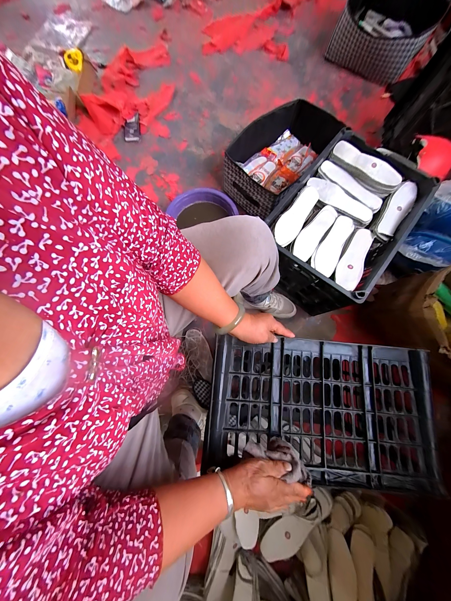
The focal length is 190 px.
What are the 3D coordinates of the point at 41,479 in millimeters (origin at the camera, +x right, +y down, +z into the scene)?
(-150, 146, 156)

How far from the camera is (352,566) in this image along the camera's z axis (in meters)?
0.531

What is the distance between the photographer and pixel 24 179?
0.407 feet

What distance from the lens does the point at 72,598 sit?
179mm

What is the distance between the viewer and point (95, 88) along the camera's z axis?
1154mm

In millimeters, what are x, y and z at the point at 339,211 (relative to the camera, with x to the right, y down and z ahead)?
(366, -287, 616)

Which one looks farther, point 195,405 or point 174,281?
point 195,405

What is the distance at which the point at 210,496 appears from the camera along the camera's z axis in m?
0.279

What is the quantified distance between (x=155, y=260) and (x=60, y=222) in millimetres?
130

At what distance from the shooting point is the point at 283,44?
3.576 feet

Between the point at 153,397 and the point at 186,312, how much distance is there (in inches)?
6.98

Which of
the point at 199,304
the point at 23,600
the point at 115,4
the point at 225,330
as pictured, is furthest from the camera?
the point at 115,4

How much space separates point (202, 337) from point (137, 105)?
134.4cm

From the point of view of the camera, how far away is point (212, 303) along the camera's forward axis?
1.066 feet

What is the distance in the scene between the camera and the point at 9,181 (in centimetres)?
11.7

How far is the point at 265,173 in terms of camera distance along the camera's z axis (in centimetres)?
83.7

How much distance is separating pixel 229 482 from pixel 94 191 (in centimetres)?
41.7

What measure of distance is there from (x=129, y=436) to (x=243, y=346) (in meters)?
0.283

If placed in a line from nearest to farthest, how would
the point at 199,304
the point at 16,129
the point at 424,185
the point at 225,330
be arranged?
1. the point at 16,129
2. the point at 199,304
3. the point at 225,330
4. the point at 424,185

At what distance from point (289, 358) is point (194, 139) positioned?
1236 millimetres

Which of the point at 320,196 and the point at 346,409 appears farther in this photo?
the point at 320,196

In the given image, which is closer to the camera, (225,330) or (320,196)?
(225,330)

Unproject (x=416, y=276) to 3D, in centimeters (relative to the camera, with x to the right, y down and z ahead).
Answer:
(63.3, -7.9, 63.7)
